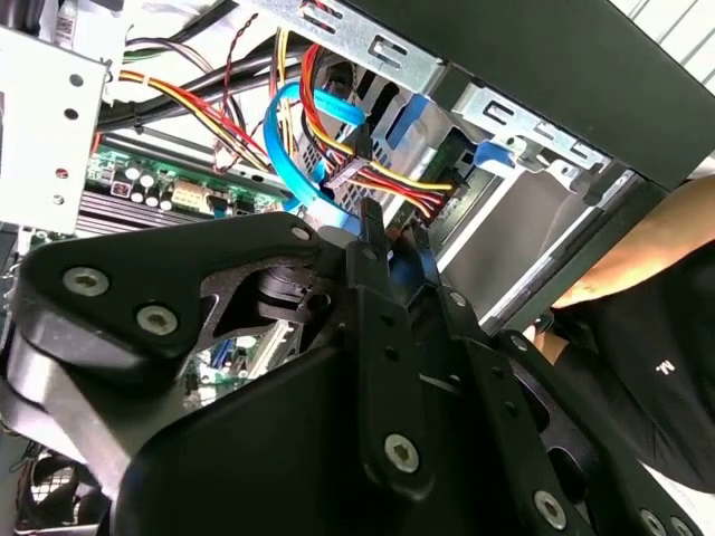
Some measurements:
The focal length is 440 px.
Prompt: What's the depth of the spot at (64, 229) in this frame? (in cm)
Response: 14.5

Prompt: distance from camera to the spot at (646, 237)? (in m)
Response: 0.467

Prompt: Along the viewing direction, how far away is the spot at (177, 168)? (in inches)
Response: 11.7

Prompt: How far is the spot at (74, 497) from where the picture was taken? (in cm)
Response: 32.8

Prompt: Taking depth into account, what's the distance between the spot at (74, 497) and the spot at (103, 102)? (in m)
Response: 0.291

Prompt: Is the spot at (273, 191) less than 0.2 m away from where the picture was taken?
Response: No.

